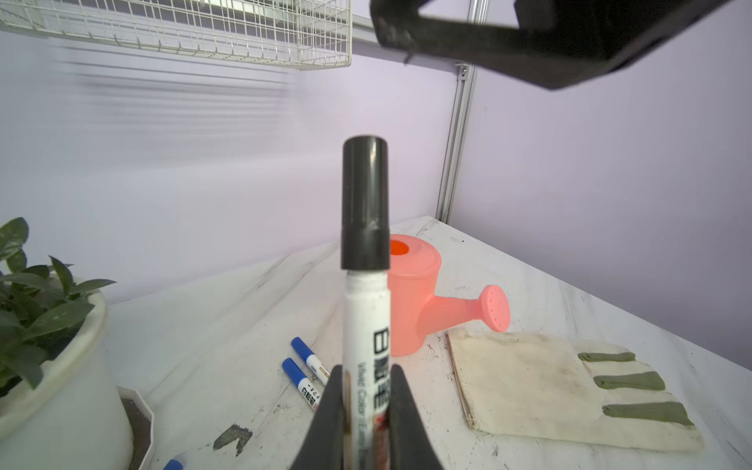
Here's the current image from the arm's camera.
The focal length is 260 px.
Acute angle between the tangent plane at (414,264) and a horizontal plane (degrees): 5
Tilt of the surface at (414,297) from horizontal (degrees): 89
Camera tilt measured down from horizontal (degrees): 26
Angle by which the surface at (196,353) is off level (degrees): 0
